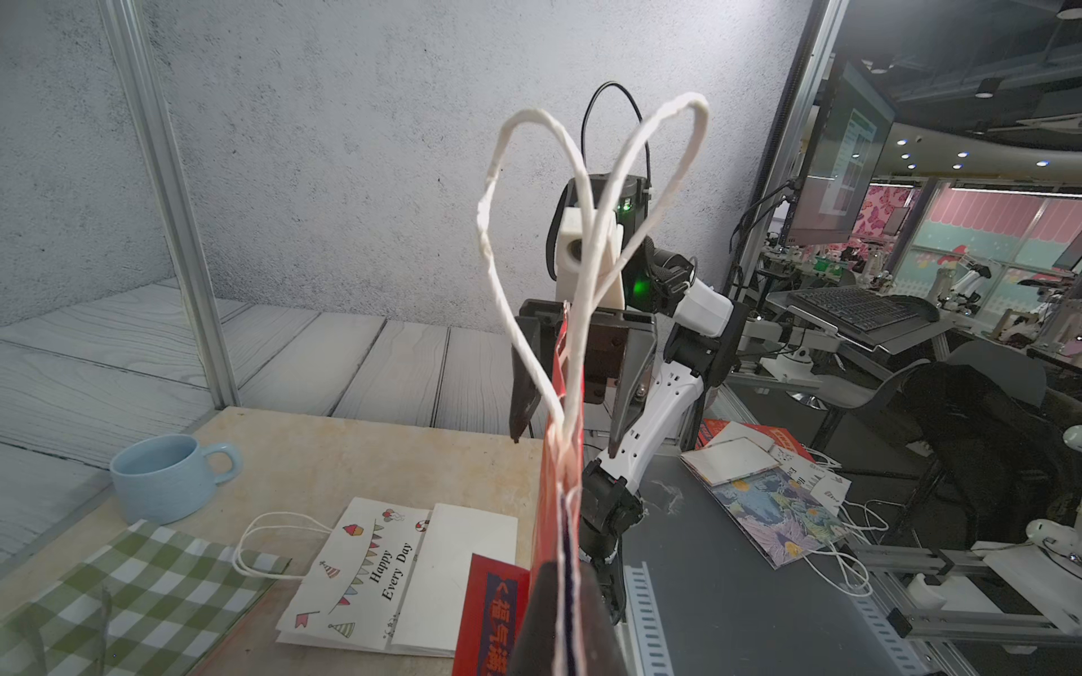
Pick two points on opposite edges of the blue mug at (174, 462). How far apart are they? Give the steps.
Physical size ~ 11.4 cm
Endpoints: (166, 434), (190, 513)
Size in the image = sqrt((190 - 166)**2 + (513 - 434)**2) = 83 px
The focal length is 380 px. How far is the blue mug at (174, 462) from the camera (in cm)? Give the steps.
Distance from the camera = focal length * physical size / size in the image = 380 * 11.4 / 83 = 52.2 cm
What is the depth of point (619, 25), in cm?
56.7
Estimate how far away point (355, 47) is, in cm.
57.1
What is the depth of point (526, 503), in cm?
66.7
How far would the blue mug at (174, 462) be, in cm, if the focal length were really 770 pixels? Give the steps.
Distance from the camera = focal length * physical size / size in the image = 770 * 11.4 / 83 = 105.8 cm
